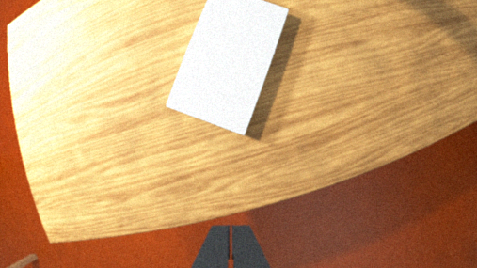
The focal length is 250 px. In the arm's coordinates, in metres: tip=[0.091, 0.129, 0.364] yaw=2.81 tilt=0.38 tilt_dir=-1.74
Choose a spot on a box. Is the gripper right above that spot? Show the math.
Box: at (228, 59)
Going straight down, the gripper lands at: (242, 153)
Gap right in the image ~ -0.018 m
Gap up in the image ~ 0.143 m
Image right, in the arm's axes = (cos(yaw), sin(yaw)) = (cos(2.81), sin(2.81)) = (-0.946, 0.326)
Image up, in the arm's axes = (-sin(yaw), cos(yaw)) = (-0.326, -0.946)
Move = gap right * image right + gap up * image up = -0.018 * (-0.946, 0.326) + 0.143 * (-0.326, -0.946) = (-0.030, -0.141) m
Target = tip + move = (0.091, 0.129) + (-0.030, -0.141) = (0.061, -0.012) m
Length of the move = sqrt((-0.030)**2 + (-0.141)**2) = 0.144 m
Lined up (within 0.02 m)? 0.144 >= 0.02, so no
